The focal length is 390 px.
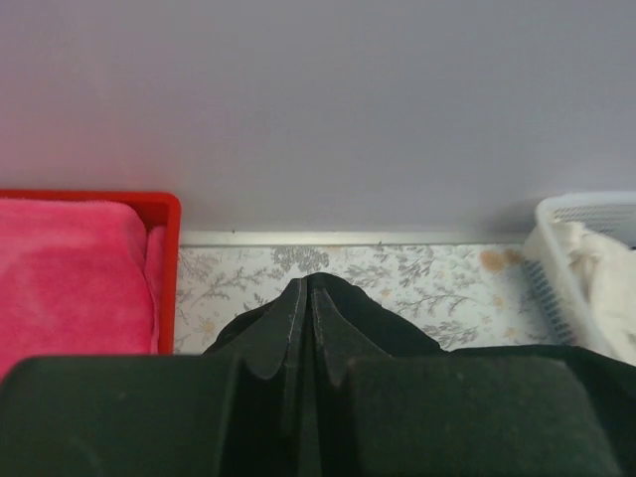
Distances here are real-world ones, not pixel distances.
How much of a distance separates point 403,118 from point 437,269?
10.51 inches

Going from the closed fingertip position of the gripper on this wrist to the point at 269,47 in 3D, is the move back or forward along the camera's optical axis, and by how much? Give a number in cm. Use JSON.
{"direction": "forward", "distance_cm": 16.3}

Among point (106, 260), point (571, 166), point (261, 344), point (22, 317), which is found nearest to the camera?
point (261, 344)

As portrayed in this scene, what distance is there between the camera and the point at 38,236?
40.0 centimetres

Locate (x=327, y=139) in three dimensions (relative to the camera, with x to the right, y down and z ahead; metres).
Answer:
(0.018, -0.109, 0.414)

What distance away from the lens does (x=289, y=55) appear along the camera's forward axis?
12.62 inches

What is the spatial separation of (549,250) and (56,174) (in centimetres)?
61.4

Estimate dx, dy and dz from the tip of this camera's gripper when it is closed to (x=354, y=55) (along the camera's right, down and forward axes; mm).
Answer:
(38, -175, 177)

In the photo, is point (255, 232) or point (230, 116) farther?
point (255, 232)

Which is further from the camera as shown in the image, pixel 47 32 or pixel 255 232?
pixel 255 232

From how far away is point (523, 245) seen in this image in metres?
0.603

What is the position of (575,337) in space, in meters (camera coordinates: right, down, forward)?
(0.339, 0.122, 0.492)

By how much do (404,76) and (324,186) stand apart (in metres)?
0.173

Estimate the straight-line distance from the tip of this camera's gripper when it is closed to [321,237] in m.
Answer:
0.424

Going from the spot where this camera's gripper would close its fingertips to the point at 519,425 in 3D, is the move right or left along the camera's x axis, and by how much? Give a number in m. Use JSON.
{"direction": "right", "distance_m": 0.018}

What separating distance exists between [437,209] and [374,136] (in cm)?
19.7

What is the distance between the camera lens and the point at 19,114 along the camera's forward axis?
34.7 centimetres

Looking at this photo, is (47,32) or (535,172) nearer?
(47,32)

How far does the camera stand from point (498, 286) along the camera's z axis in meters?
0.588

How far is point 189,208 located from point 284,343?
0.448 m

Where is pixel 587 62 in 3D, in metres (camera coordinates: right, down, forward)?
(0.256, -0.166, 0.355)

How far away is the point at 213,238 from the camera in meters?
0.543

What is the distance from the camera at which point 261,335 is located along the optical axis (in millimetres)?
91

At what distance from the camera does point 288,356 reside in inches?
3.10

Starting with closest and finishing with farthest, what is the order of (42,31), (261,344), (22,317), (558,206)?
(261,344) → (42,31) → (22,317) → (558,206)

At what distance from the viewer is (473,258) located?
604mm

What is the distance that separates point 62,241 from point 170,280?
0.117m
